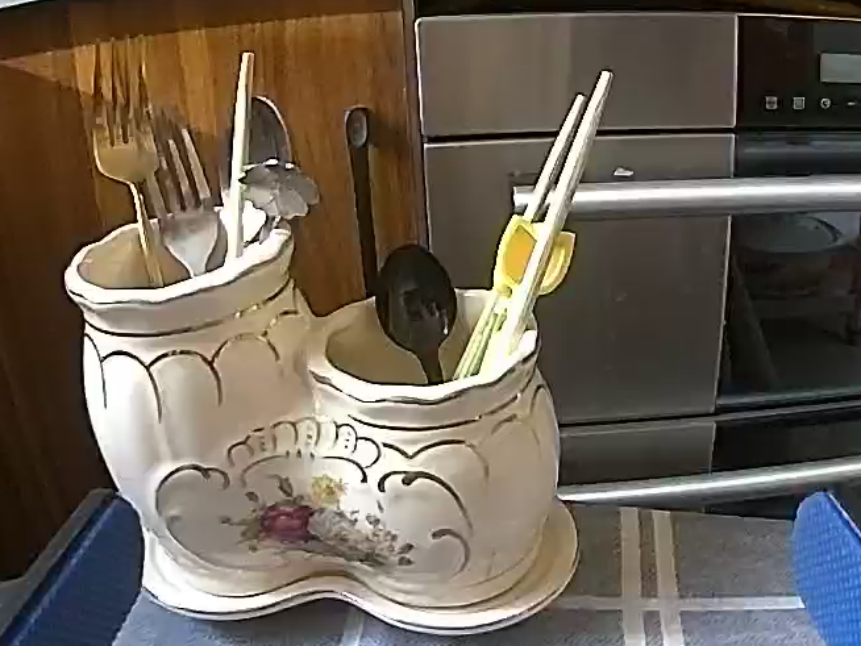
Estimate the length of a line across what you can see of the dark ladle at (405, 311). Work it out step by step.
Actual size ≈ 3.1 cm
Endpoints: (375, 307), (456, 319)
Size in pixels = √((456 - 375)² + (319 - 307)²) = 82 px
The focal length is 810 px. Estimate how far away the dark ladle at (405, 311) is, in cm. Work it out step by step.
Depth = focal length × actual size / size in pixels = 810 × 3.1 / 82 = 30.6 cm
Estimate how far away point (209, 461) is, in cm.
25.7
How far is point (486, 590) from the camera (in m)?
0.280
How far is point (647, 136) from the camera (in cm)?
49.6
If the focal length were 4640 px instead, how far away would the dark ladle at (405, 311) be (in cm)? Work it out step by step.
Depth = focal length × actual size / size in pixels = 4640 × 3.1 / 82 = 175.4 cm
